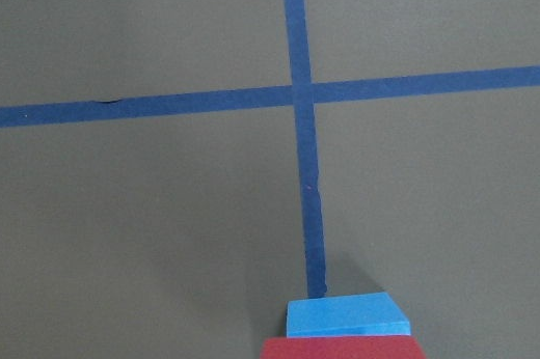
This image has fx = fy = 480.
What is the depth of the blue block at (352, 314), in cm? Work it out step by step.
Physical size ≈ 5.1 cm
Endpoints: (287, 316), (402, 313)
Size in pixels = √((402 − 287)² + (316 − 313)²) = 115 px
Depth = focal length × physical size ÷ size in pixels = 480 × 5.1 ÷ 115 = 21.3 cm
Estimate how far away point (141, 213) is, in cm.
23.9
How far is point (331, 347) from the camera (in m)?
0.15
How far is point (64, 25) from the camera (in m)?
0.24
